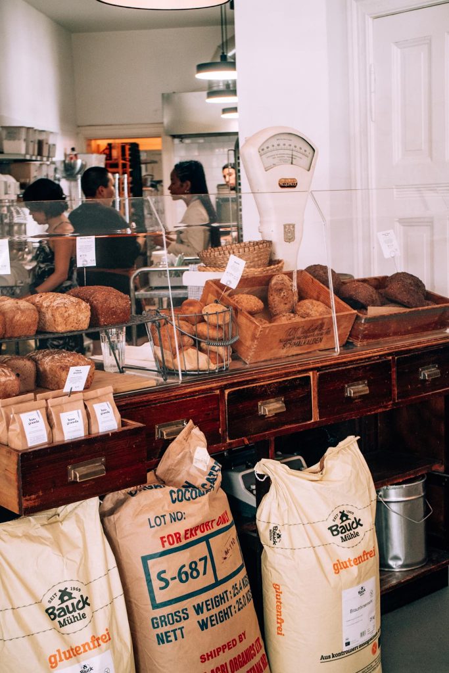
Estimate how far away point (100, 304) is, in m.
1.927
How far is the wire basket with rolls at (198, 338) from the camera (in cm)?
205.5
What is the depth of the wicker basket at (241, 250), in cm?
230.7
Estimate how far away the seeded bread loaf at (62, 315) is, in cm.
184.2
